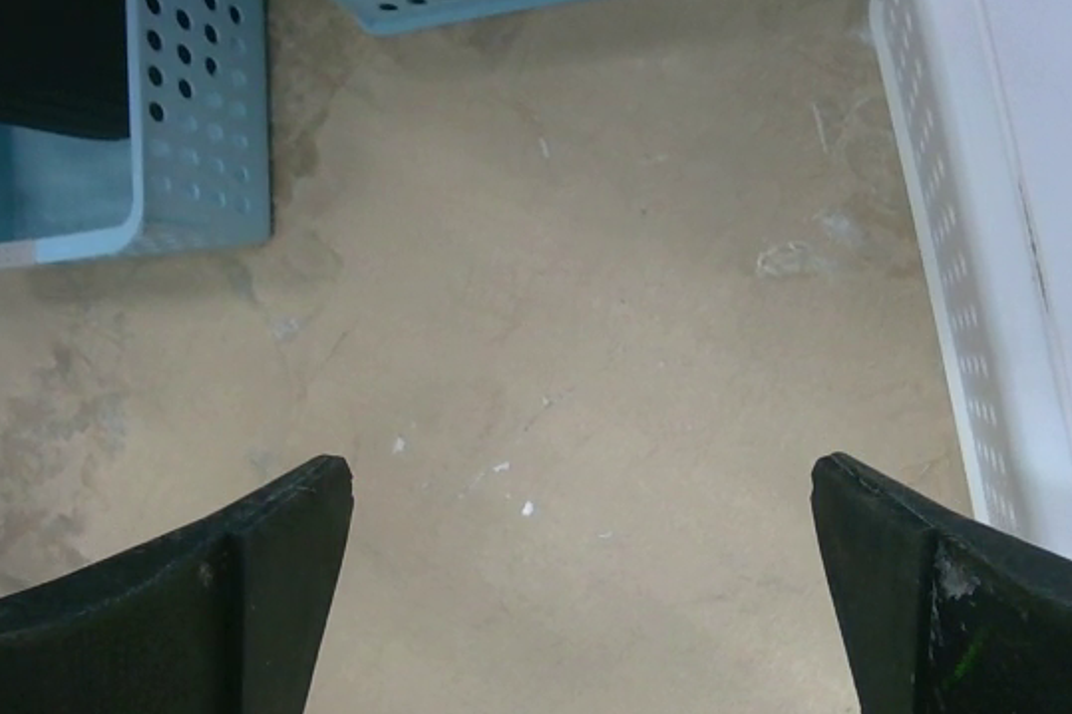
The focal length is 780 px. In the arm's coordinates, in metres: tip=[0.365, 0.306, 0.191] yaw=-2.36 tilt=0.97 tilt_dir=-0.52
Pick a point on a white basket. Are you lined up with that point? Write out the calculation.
White basket: pixel (1043, 52)
Where the gripper would land if it went straight down: (742, 434)
Gap right in the image: about 0.094 m
Gap up in the image: about 0.101 m
Image right, in the arm's axes = (cos(yaw), sin(yaw)) = (cos(-2.36), sin(-2.36)) = (-0.710, -0.704)
Image up, in the arm's axes = (-sin(yaw), cos(yaw)) = (0.704, -0.710)
Move = gap right * image right + gap up * image up = 0.094 * (-0.710, -0.704) + 0.101 * (0.704, -0.710) = (0.004, -0.138) m
New position = tip + move = (0.365, 0.306) + (0.004, -0.138) = (0.369, 0.168) m
Length of the move = sqrt(0.004^2 + (-0.138)^2) = 0.138 m
Lined up (within 0.02 m)? 0.138 >= 0.02, so no
